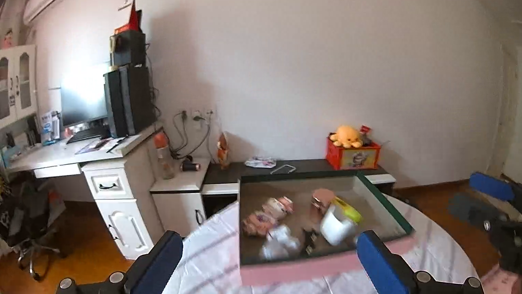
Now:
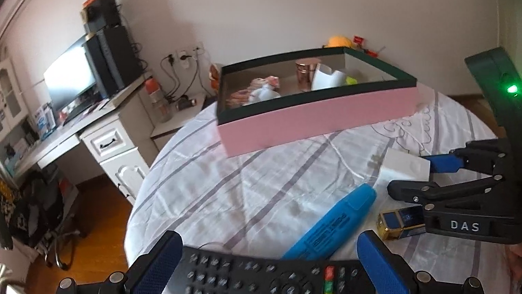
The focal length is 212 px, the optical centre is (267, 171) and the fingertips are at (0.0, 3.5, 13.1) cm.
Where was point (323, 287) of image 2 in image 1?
out of view
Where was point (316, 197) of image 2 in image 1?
out of view
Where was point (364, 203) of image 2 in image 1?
out of view
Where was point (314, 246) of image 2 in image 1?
out of view
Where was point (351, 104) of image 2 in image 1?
[353, 258]
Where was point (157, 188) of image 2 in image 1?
out of view
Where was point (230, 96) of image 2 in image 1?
[247, 217]
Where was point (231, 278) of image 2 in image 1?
out of view
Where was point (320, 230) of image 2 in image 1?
out of view
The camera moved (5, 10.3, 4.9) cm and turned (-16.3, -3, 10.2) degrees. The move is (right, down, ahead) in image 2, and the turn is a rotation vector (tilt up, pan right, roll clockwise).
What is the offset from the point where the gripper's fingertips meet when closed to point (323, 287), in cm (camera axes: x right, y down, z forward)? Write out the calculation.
Match in image 1: out of view, so can't triangulate
Depth by eye: about 11.1 cm
Right of the camera: about 3.4 cm
Down from the camera: about 7.1 cm
Offset = (right, down, depth) - fingertips = (3.4, 7.1, 11.1) - (0.0, 3.5, 13.1) = (3.4, 3.6, -2.0) cm
Between the fingers? no
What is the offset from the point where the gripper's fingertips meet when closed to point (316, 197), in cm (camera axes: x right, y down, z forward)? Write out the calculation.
Match in image 1: out of view, so can't triangulate
Depth by eye: about 18.3 cm
Right of the camera: about 4.3 cm
Down from the camera: about 2.4 cm
Offset = (right, down, depth) - fingertips = (4.3, 2.4, 18.3) - (0.0, 3.5, 13.1) = (4.3, -1.1, 5.2) cm
Between the fingers? no
